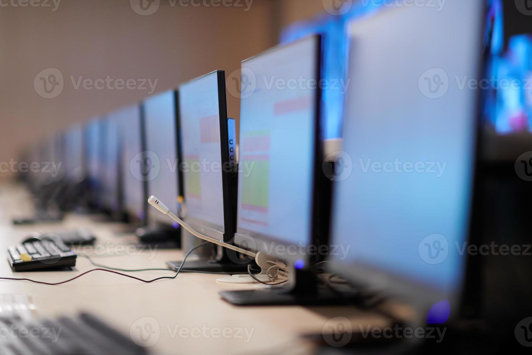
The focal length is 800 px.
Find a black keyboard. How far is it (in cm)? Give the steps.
Position in the image: (40, 256)
Endpoints: (7, 257), (76, 255)
Apparent span = sqrt((76 - 7)^2 + (257 - 255)^2) = 69 px
Real span: about 14.4 cm
Depth = focal length * real span / apparent span = 800 * 14.4 / 69 = 167.0 cm
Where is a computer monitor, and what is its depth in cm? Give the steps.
Position in the image: (279, 151)
Endpoints: (274, 255), (286, 45)
Apparent span = sqrt((286 - 274)^2 + (255 - 45)^2) = 210 px
Real span: about 34.2 cm
Depth = focal length * real span / apparent span = 800 * 34.2 / 210 = 130.3 cm
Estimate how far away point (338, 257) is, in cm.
113.0
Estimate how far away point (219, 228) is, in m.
1.527
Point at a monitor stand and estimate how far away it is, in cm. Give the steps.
Position in the image: (293, 292)
Endpoints: (220, 295), (358, 292)
Apparent span = sqrt((358 - 220)^2 + (295 - 292)^2) = 138 px
Real span: about 22.7 cm
Depth = focal length * real span / apparent span = 800 * 22.7 / 138 = 131.6 cm
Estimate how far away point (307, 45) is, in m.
1.227
